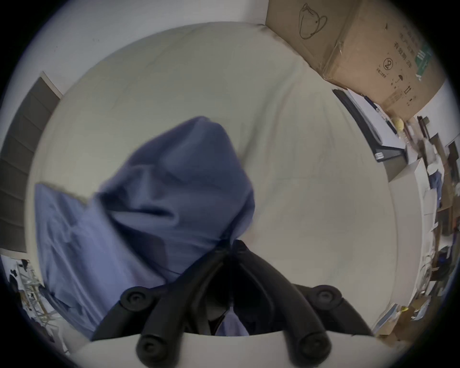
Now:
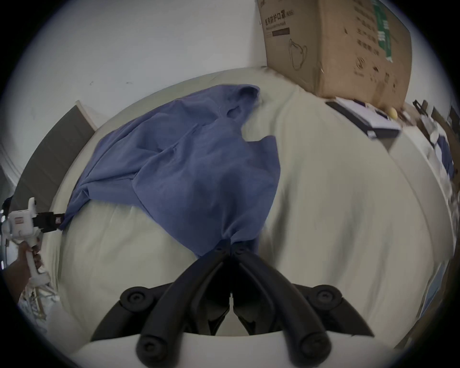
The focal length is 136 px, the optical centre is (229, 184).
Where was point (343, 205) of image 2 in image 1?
[319, 266]
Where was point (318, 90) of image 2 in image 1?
[327, 71]
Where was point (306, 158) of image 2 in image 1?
[297, 198]
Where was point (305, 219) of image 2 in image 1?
hidden
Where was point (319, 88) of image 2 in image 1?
[330, 70]
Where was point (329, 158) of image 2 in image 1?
[326, 197]
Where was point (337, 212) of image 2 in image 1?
[310, 274]
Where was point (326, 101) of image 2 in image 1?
[334, 89]
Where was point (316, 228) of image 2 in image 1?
hidden
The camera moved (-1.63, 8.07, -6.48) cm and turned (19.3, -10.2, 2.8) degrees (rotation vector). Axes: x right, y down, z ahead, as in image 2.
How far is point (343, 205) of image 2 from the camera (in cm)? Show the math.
In image 1: (319, 266)
Lens distortion: too large to triangulate
Estimated depth ~ 11.7 cm
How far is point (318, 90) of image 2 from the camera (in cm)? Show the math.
In image 1: (327, 71)
Lens distortion: too large to triangulate
Estimated depth ~ 27.2 cm
